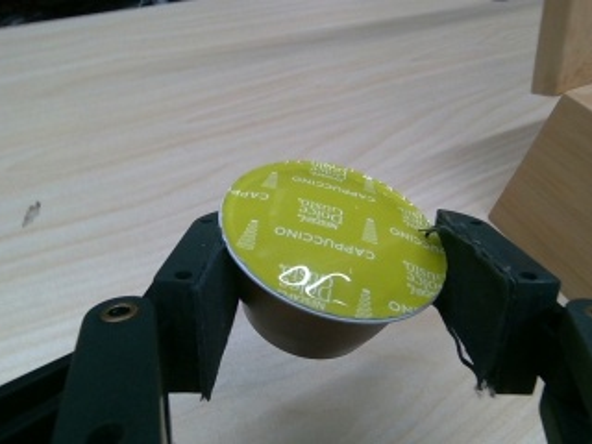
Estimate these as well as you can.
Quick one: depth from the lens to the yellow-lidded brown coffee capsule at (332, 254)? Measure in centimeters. The yellow-lidded brown coffee capsule at (332, 254) sits 7.7 centimeters from the camera.
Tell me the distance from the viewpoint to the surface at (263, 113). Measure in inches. The surface at (263, 113) sits 10.2 inches from the camera.
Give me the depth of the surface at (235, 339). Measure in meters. The z-distance from the camera to the surface at (235, 339) is 0.160 meters.
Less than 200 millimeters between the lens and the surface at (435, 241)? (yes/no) yes
